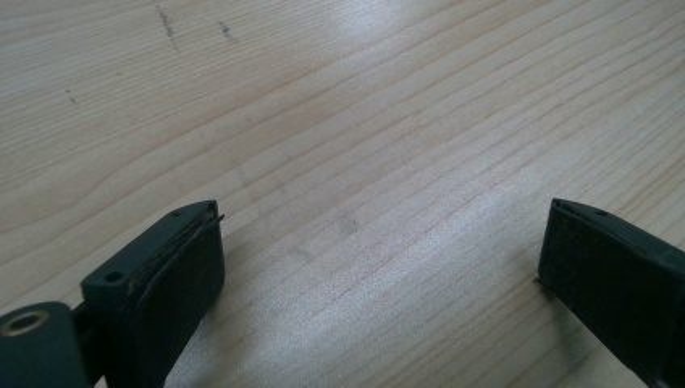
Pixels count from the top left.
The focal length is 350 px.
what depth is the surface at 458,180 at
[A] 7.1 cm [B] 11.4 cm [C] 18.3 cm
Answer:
[B] 11.4 cm
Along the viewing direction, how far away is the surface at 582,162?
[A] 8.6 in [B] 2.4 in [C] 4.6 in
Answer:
[C] 4.6 in
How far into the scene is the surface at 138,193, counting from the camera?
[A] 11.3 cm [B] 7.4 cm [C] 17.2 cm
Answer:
[A] 11.3 cm
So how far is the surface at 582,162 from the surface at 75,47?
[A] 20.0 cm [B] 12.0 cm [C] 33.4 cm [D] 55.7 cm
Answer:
[A] 20.0 cm
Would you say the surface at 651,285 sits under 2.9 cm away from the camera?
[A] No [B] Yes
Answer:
[A] No
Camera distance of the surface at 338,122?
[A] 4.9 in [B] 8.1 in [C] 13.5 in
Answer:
[A] 4.9 in
